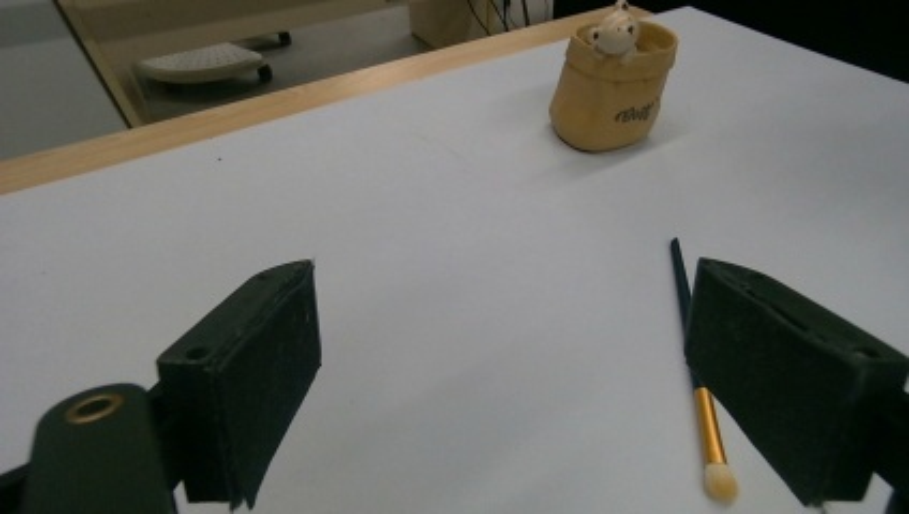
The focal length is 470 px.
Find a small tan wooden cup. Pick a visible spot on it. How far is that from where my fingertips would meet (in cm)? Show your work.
Where the fingertips would meet: pixel (494, 288), depth ≈ 11.4 cm
Small tan wooden cup: pixel (603, 108), depth ≈ 34.1 cm
Ahead = object depth − fingertip depth = 34.1 − 11.4 = 22.7 cm
Right of the fingertips ≈ 9.9 cm
Down from the fingertips ≈ -11.7 cm
Distance = √(ahead² + right² + down²) = √(22.7² + 9.9² + (-11.7)²) = 27.4 cm
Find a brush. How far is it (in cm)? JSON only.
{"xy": [721, 487], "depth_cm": 19.2}
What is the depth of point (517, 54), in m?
0.500
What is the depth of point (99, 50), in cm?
113.0
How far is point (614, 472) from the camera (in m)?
0.201
